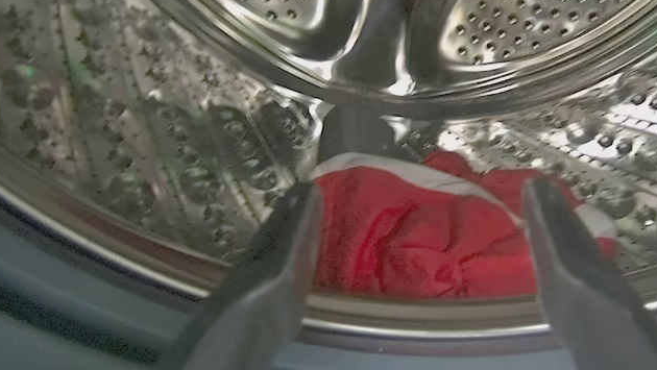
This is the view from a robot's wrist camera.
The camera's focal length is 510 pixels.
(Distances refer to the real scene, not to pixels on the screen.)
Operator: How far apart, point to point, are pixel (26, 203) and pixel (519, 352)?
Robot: 0.169 metres
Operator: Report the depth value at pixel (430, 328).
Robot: 0.197 metres
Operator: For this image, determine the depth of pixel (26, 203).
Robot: 0.164 metres
